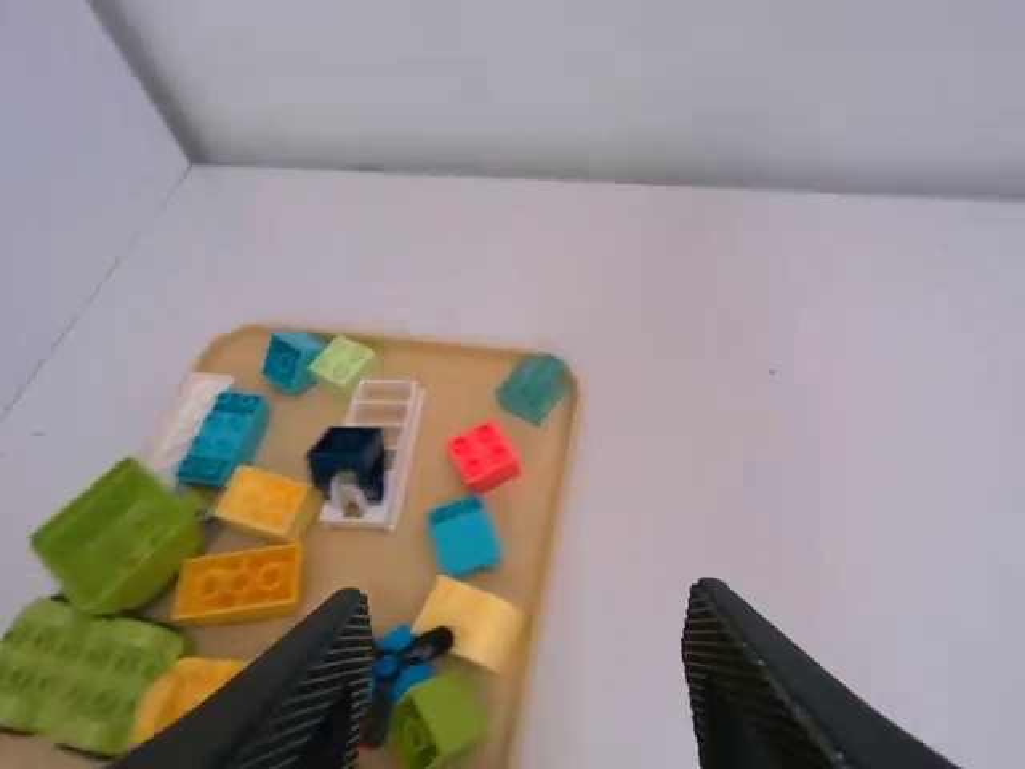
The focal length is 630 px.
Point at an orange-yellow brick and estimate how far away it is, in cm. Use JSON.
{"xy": [237, 585], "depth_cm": 32.7}
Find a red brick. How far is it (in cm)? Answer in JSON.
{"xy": [484, 457], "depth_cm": 35.9}
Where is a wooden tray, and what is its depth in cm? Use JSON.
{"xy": [546, 537], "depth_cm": 34.5}
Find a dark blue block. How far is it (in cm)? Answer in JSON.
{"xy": [348, 458], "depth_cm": 33.1}
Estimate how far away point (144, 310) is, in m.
0.487
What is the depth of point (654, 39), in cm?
44.3
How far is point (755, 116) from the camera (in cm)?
47.3
